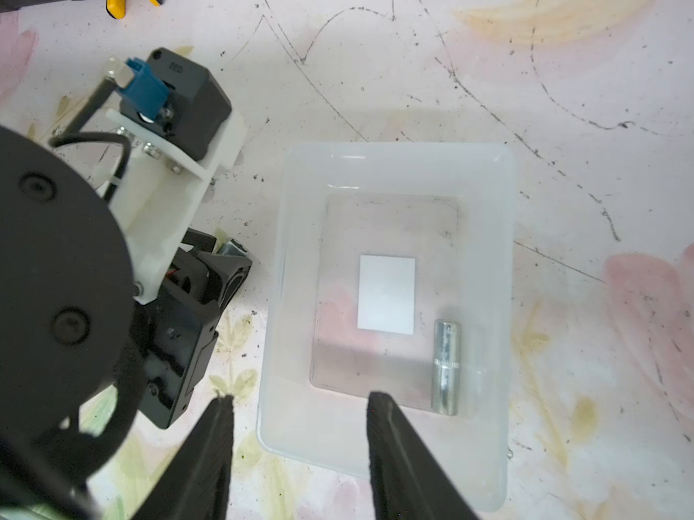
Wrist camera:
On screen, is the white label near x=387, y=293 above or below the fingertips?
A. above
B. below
A. above

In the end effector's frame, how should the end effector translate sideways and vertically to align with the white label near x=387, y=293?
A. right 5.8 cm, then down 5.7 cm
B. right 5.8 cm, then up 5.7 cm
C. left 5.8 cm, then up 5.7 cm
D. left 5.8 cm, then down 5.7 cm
A. right 5.8 cm, then down 5.7 cm

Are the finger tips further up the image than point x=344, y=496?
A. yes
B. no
A. yes

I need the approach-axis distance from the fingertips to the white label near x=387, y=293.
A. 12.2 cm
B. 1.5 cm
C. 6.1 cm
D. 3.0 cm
A. 12.2 cm

